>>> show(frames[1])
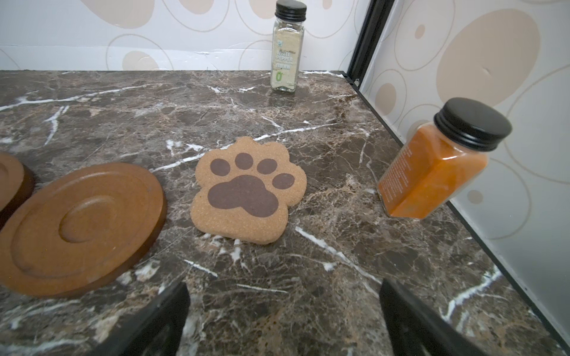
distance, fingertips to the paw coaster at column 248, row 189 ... 0.119 m
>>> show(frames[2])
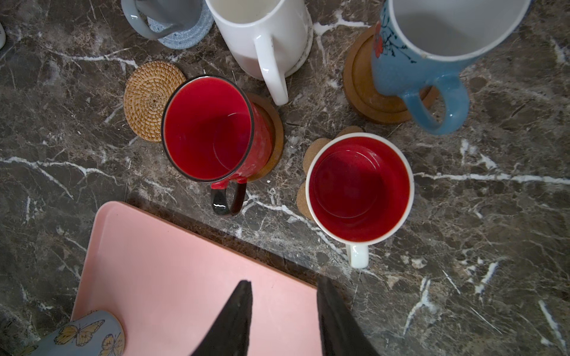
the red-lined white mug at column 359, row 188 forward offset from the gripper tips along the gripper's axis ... 0.140 m
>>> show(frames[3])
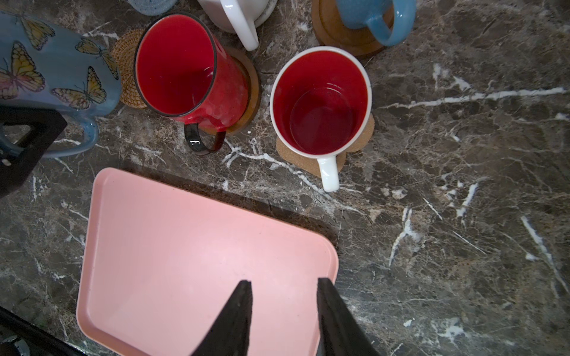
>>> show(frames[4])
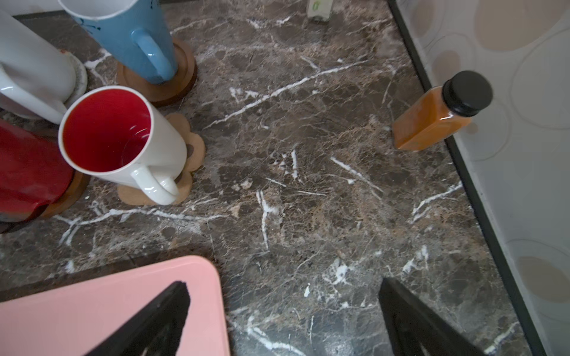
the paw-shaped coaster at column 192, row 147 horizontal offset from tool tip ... Left by 0.122 m
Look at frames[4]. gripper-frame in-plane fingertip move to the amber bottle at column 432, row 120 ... Right by 0.168 m / up by 0.039 m
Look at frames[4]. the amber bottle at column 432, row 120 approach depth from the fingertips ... 0.162 m
